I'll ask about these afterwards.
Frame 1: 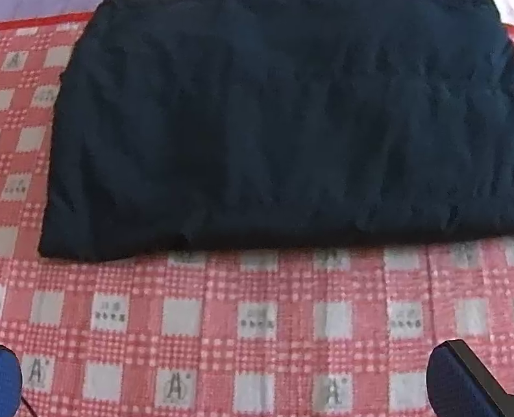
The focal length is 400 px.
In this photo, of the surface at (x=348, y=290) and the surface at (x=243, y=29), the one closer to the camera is the surface at (x=348, y=290).
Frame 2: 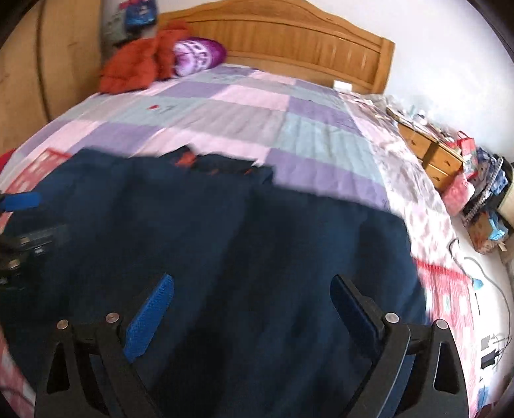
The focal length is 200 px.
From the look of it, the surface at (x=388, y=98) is 1257 mm from the camera.
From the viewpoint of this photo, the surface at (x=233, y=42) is 1260 mm away.
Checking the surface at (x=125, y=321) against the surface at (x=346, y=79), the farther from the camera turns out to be the surface at (x=346, y=79).
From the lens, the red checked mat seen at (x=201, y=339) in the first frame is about 457 mm away.
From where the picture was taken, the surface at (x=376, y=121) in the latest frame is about 932 mm away.
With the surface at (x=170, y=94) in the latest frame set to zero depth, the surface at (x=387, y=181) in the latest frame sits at -287 mm.
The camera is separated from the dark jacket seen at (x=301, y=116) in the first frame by 509 mm.
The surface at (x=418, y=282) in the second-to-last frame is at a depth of 488 mm.
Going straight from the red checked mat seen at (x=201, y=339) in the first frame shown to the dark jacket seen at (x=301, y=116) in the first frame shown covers 279 mm.
